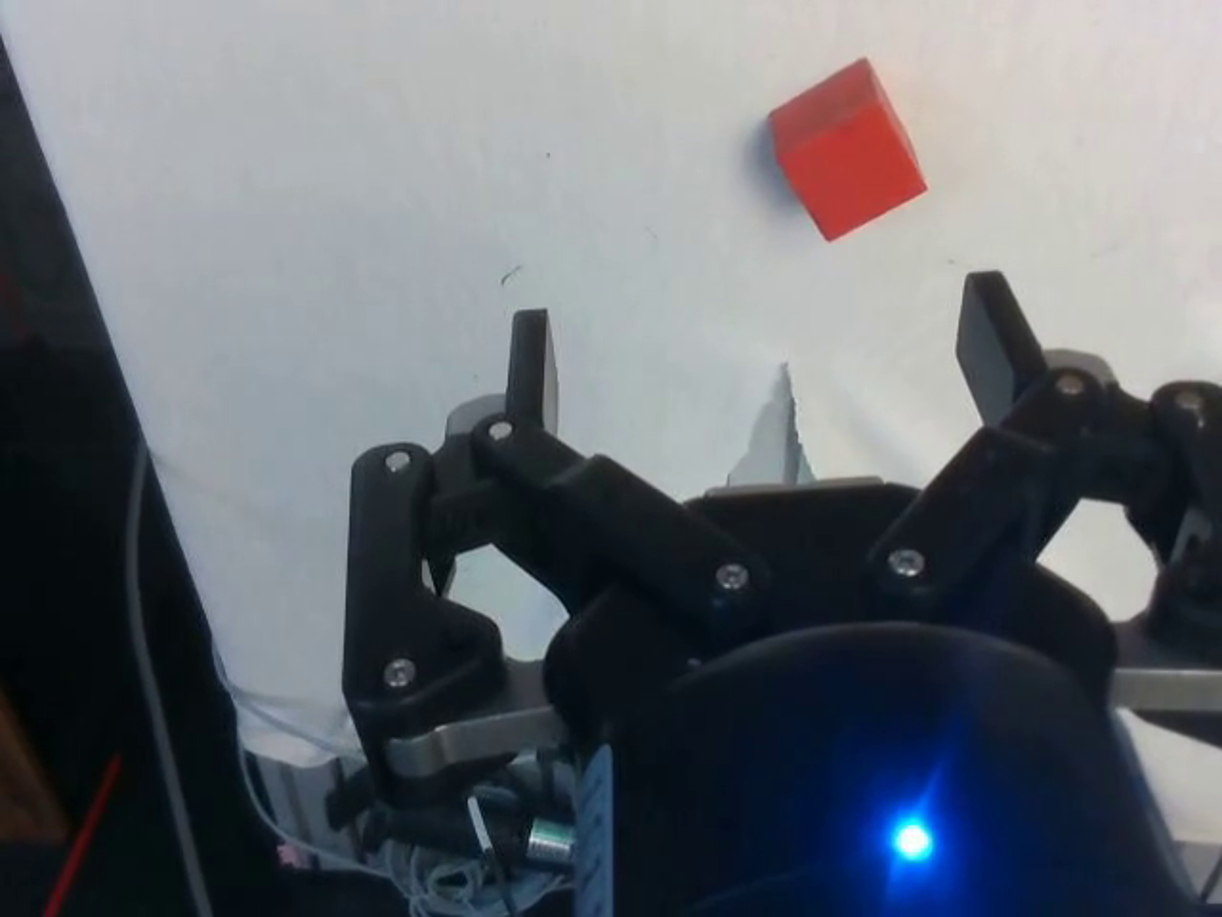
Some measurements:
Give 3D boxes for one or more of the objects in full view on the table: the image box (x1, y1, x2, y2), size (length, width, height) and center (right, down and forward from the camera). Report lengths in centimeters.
1. red cube: [769, 59, 926, 241], [5.2, 5.1, 5.2], [10.5, -14.1, 52.5] cm

